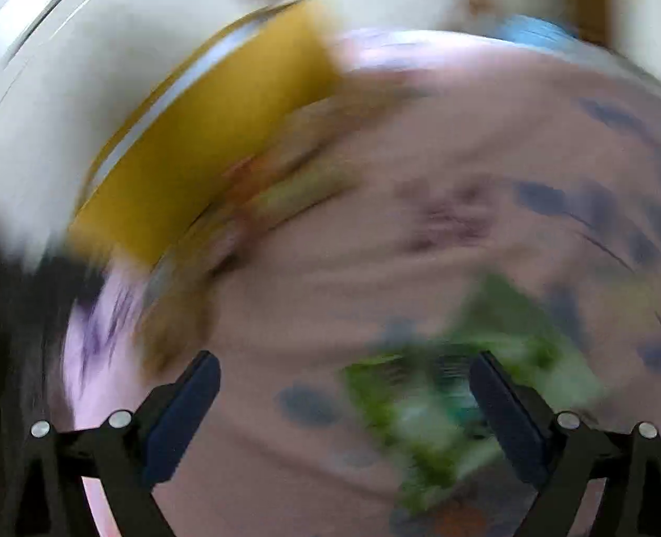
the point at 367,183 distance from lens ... 9 inches
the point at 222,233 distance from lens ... 9 inches
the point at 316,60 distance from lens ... 11 inches
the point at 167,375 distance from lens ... 9 inches
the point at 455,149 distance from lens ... 8 inches
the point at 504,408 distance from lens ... 3 inches
